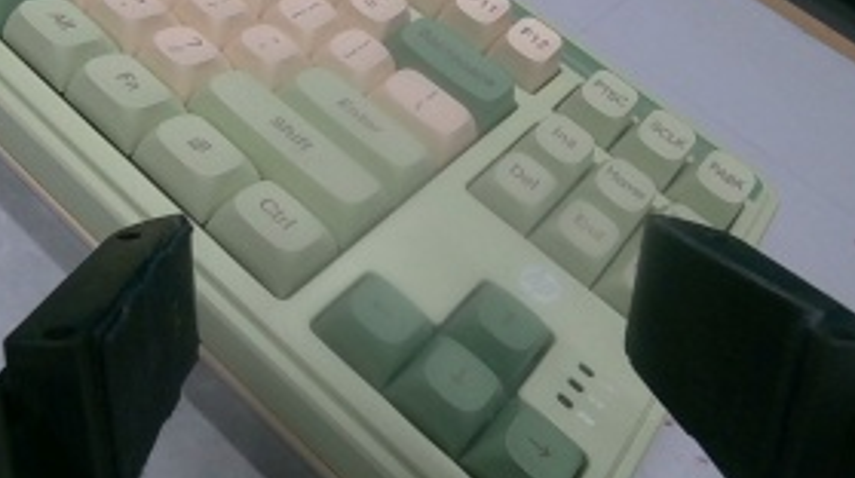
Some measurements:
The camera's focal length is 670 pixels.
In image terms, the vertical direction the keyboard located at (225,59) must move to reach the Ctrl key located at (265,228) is down.
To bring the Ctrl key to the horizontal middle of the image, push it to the right.
